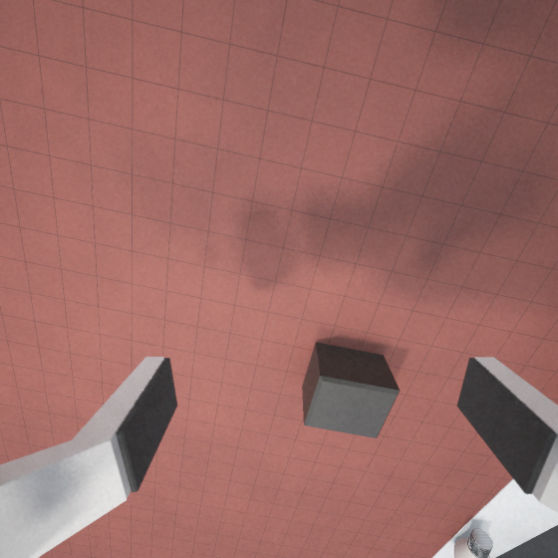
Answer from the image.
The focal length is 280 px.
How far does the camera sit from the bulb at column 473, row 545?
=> approximately 0.183 m
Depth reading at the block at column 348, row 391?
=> approximately 0.119 m
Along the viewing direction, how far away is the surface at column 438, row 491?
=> approximately 0.184 m
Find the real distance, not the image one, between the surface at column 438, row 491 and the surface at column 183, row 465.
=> approximately 0.170 m
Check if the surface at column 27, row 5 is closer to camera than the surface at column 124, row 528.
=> yes
